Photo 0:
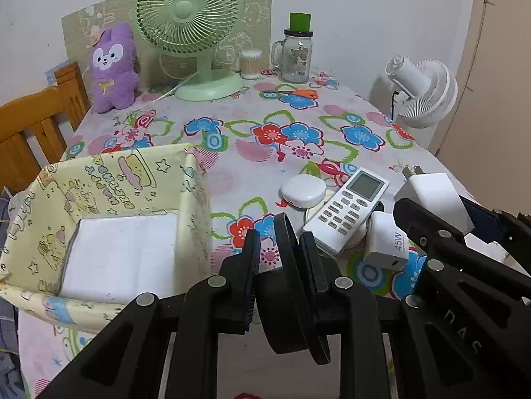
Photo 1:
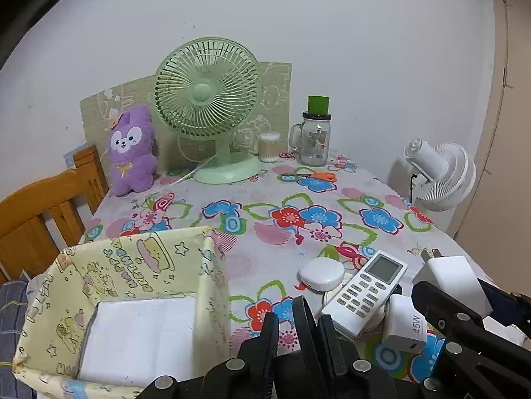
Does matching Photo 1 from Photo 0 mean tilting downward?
No.

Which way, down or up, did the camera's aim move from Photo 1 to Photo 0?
Down.

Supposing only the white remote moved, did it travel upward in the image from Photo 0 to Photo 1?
No.

